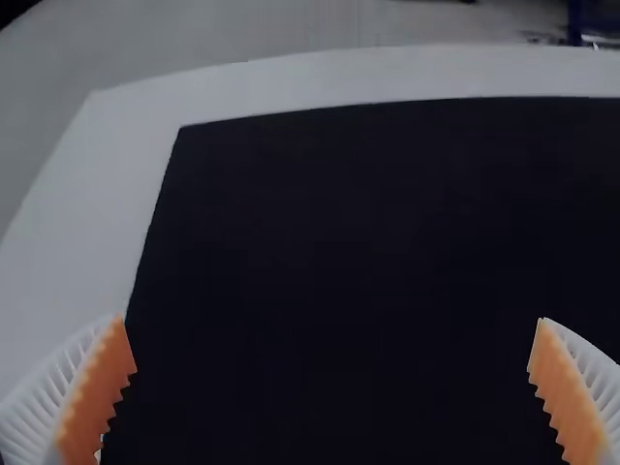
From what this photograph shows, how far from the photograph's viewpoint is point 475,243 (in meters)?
0.52

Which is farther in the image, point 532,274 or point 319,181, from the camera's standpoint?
point 319,181

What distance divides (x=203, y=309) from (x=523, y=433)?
306mm

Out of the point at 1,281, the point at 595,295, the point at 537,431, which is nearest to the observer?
the point at 537,431

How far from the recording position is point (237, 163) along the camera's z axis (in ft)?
2.17

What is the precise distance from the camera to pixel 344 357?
0.43 meters

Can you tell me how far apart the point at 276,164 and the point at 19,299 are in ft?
1.19

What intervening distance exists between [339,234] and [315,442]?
0.23 meters

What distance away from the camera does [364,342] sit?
444 millimetres

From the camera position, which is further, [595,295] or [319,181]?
[319,181]

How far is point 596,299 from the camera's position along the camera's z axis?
448 millimetres

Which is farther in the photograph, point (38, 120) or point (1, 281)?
point (38, 120)

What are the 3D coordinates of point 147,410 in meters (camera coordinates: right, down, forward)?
(-0.157, 0.141, 0.405)

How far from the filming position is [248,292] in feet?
1.63

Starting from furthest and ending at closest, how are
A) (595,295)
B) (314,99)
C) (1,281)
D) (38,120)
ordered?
(38,120) → (314,99) → (1,281) → (595,295)

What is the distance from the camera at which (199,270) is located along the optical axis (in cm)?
52.6

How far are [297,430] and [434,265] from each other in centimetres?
20.8

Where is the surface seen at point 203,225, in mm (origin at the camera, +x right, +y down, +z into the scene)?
(-144, -19, 577)

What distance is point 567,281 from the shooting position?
469mm

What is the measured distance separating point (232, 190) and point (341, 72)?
35.7cm

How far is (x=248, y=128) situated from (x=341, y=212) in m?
0.24

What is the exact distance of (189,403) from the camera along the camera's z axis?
16.13 inches

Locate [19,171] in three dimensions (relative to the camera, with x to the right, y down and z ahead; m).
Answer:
(-1.739, -0.389, 2.446)
